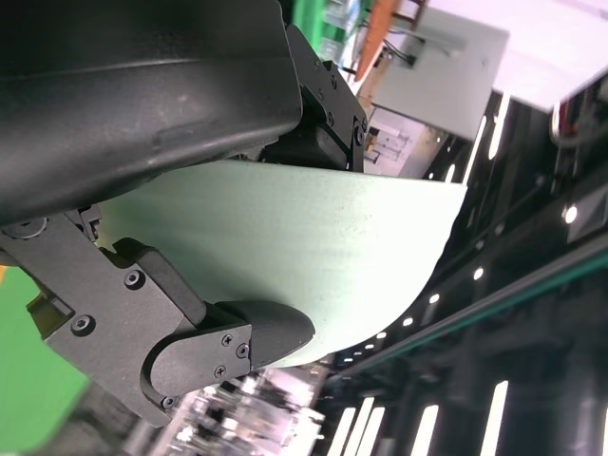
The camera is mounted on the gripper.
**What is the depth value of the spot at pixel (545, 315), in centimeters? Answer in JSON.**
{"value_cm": 389.2}

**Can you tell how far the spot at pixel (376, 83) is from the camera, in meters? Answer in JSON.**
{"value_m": 1.276}

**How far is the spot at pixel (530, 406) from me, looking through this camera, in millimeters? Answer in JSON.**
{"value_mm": 3688}

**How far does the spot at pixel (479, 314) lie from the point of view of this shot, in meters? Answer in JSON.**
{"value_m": 4.819}

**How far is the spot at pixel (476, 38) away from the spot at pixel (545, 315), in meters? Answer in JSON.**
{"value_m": 3.556}

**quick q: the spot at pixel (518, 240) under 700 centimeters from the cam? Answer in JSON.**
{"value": true}

